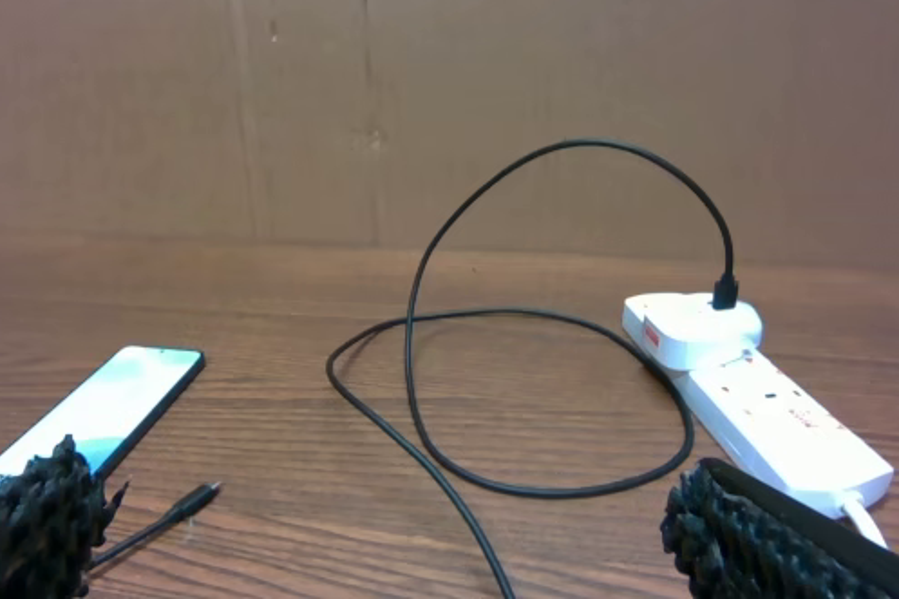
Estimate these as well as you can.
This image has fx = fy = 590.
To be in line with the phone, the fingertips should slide 0.200 meters to the left.
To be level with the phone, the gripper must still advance 0.255 meters.
